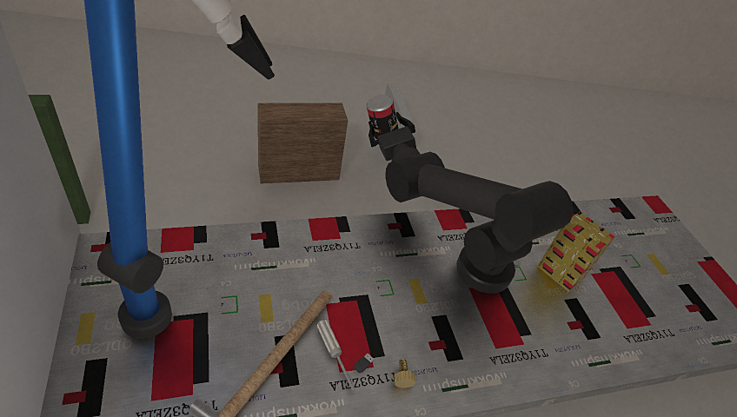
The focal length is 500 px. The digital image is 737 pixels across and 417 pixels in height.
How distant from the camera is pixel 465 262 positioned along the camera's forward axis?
113.6 cm

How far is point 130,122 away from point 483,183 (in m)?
0.67

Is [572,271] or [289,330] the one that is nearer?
[289,330]

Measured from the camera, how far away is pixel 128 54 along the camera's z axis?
0.61 meters

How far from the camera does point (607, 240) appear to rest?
108.2 cm

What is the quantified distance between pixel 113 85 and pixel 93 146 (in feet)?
7.20

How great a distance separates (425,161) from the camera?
3.829 ft

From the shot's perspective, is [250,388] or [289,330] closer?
[250,388]

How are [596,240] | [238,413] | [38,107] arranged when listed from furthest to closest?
[38,107] → [596,240] → [238,413]

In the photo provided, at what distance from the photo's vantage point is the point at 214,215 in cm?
232.5

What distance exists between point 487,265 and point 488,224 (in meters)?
0.09

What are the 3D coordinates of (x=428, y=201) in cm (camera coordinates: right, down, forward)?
(31.3, -3.4, 261.2)

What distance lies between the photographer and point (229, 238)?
3.698ft

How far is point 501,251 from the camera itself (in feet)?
3.42

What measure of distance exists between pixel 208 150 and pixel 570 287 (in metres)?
2.04

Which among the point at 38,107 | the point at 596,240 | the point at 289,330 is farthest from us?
the point at 38,107

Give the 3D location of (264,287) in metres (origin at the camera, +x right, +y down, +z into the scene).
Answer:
(-0.219, 0.166, 1.049)

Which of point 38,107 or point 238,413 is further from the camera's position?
point 38,107

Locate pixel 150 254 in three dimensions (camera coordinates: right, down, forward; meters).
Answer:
(-0.363, 0.077, 0.828)

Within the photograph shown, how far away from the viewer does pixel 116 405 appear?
2.751ft

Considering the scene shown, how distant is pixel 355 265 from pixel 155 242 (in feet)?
1.45

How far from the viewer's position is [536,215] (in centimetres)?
92.0

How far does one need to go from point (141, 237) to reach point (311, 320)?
0.36 meters
